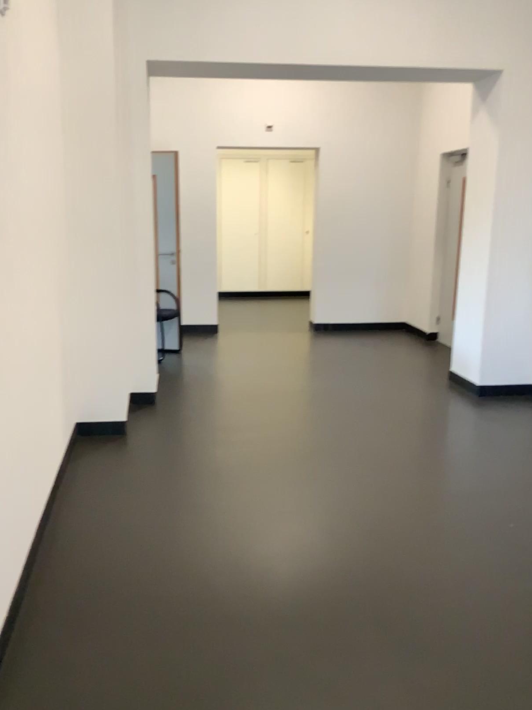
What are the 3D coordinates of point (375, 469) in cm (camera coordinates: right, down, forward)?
(63, 66, 402)

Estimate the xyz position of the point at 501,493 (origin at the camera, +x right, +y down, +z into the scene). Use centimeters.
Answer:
(124, 73, 374)

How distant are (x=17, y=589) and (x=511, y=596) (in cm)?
189

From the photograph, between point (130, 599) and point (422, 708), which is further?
point (130, 599)

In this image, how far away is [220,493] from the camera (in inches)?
144

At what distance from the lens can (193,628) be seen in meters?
2.48

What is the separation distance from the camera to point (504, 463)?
4162 millimetres

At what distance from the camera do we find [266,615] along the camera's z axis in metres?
2.56

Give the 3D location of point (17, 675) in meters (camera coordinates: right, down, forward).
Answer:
(-0.79, 1.02, 2.21)

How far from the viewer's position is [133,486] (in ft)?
12.2

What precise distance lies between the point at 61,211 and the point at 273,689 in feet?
9.73

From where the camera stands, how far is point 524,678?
2256 mm

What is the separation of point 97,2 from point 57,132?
76 cm

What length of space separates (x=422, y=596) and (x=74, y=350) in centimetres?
255

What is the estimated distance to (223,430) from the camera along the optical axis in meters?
4.66

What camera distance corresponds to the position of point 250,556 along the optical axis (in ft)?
9.82

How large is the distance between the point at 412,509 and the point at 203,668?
5.14 feet

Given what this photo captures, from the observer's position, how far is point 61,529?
3.20 meters

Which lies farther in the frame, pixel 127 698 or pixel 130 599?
pixel 130 599

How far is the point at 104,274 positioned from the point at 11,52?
69.7 inches

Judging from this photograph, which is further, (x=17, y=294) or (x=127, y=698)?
(x=17, y=294)
